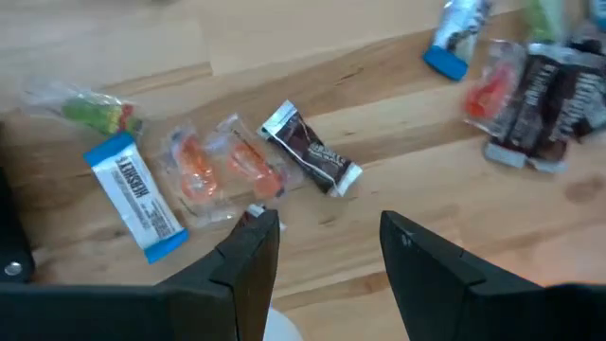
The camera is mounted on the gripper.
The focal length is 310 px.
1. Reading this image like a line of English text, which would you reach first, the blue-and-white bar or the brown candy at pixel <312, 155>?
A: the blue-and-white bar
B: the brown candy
A
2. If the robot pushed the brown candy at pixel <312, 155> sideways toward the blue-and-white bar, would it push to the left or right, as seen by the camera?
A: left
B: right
A
